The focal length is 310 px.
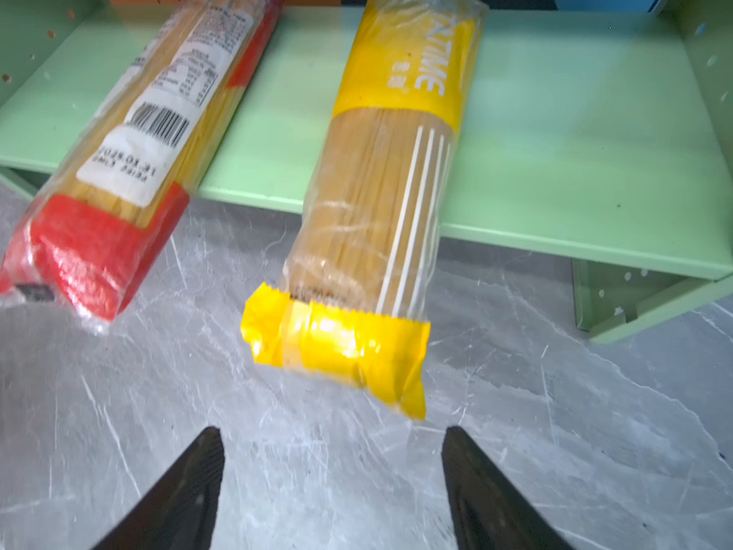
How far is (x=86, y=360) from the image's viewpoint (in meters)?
0.27

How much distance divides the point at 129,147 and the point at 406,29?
0.17 meters

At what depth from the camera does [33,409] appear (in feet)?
0.82

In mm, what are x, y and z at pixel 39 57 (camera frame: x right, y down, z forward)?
(-294, -183, 243)

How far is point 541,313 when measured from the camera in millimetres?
281

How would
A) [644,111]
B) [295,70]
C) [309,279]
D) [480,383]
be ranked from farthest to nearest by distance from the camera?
[480,383] → [295,70] → [644,111] → [309,279]

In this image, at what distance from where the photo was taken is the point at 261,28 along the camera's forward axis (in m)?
0.22

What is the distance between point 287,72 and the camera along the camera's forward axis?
22.6 cm

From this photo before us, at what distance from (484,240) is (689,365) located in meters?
0.22

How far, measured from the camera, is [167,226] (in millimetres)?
162

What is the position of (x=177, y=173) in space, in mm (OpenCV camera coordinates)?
(-108, -54, 165)

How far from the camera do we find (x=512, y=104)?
204 millimetres

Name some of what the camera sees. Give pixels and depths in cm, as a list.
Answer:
- yellow-ended packet [365,239]: 12.0 cm
- red-ended packet [98,239]: 13.5 cm

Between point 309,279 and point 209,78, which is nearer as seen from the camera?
point 309,279

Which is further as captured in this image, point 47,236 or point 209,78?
point 209,78

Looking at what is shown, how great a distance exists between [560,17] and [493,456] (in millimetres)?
305

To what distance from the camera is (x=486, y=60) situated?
222mm
